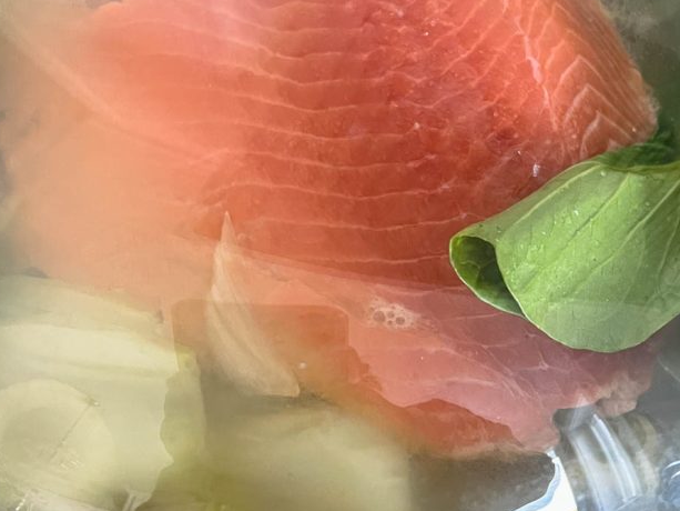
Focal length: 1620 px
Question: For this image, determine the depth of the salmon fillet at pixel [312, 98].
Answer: 40.4 cm

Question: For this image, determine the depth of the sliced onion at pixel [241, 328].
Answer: 39.6 cm

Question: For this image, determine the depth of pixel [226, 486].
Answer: 38.9 cm

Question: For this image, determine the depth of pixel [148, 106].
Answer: 41.2 cm

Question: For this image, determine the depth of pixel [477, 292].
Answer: 38.4 cm

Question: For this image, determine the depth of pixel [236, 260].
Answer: 39.8 cm

